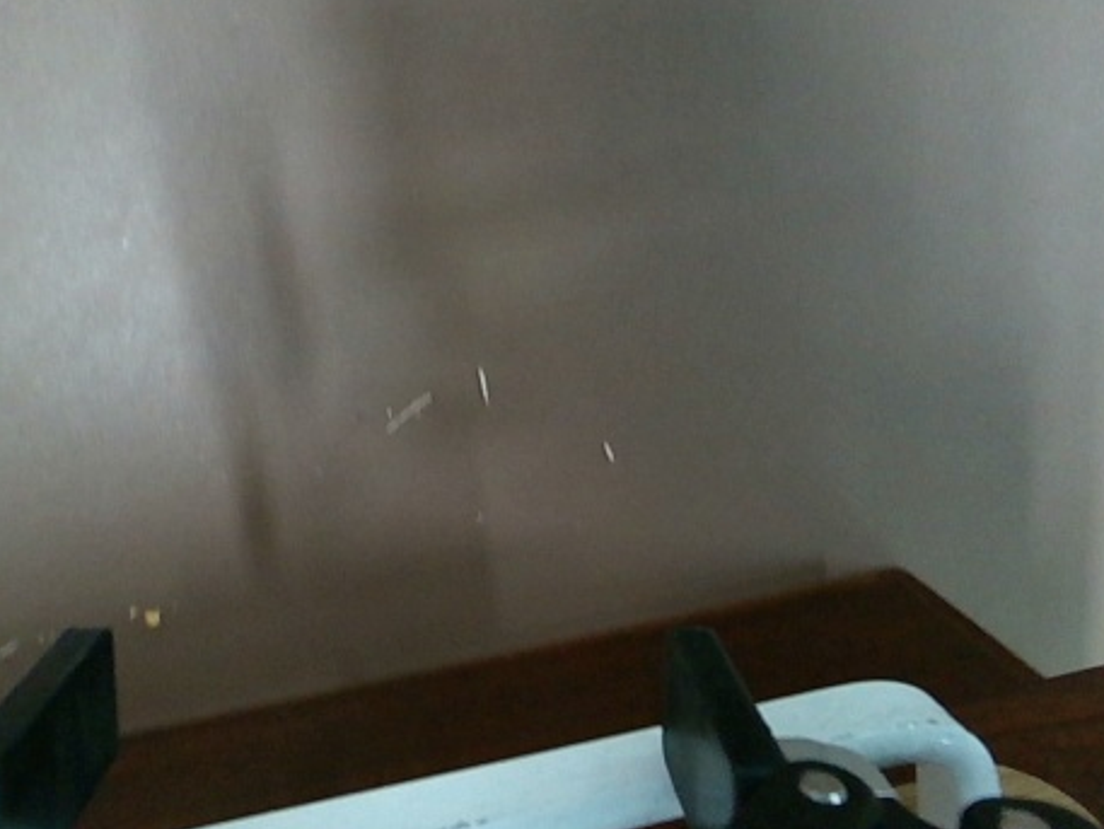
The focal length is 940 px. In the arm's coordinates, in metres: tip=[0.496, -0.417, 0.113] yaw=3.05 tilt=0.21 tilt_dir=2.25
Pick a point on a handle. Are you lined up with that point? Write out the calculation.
Handle: at (513, 803)
Where the gripper would land: (355, 414)
Error right in the image ≈ 0.016 m
Error up in the image ≈ -0.010 m
Image right, in the arm's axes = (cos(yaw), sin(yaw)) = (cos(3.05), sin(3.05)) = (-0.996, 0.091)
Image up, in the arm's axes = (-sin(yaw), cos(yaw)) = (-0.091, -0.996)
Move = error right × image right + error up × image up = 0.016 × (-0.996, 0.091) + (-0.010) × (-0.091, -0.996) = (-0.015, 0.011) m
New position = tip + move = (0.496, -0.417) + (-0.015, 0.011) = (0.481, -0.406) m
Length of the move = √((-0.015)² + 0.011²) = 0.019 m
Lined up (within 0.02 m)? 0.019 < 0.02, so yes
